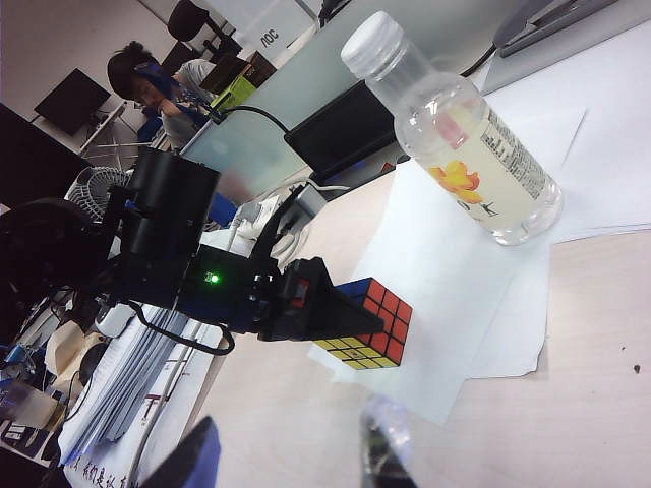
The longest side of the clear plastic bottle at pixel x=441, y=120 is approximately 20.4 cm.
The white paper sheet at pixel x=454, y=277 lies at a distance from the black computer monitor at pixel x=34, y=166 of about 145.6 cm.
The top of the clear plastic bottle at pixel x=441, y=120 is 19.9 cm above the tabletop.
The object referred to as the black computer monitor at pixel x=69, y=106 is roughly 52.5 cm long.
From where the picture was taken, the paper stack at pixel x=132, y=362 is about 72.8 cm away.
